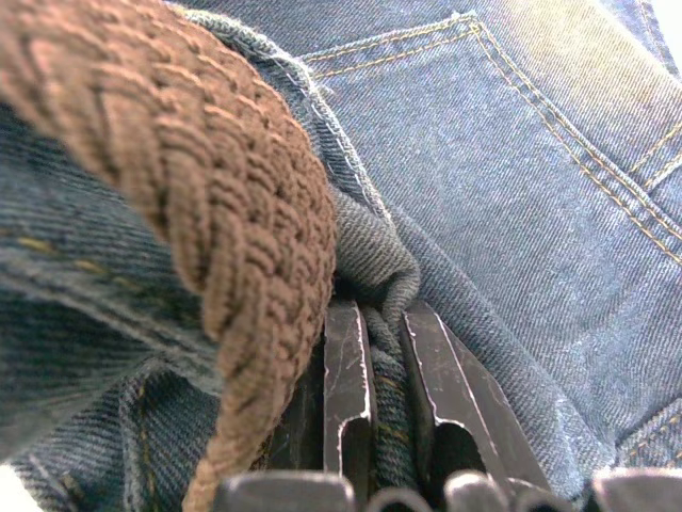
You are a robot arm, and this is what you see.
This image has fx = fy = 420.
Find the real distance, not the image one, between the spot at (328,332) and the spot at (253,80). A rough figure will do.
Answer:
They're about 0.04 metres apart.
Need depth of the spot at (561,112) from the camera. A rough figure will do.
Answer:
Estimated at 0.13 metres.
I'm checking: the spot at (442,204) further than 0.3 metres from the camera? Write 1 for yes and 0 for no.
Answer:
0
As seen in the photo, which lies farther from the camera: the spot at (664,408) or the spot at (220,417)?
Answer:
The spot at (664,408) is further.
Would you say the spot at (598,336) sits under 0.2 metres away from the camera? Write 1 for yes and 0 for no.
Answer:
1
depth from camera for the spot at (328,332)
A rough figure will do.
Answer:
Depth: 0.07 metres.
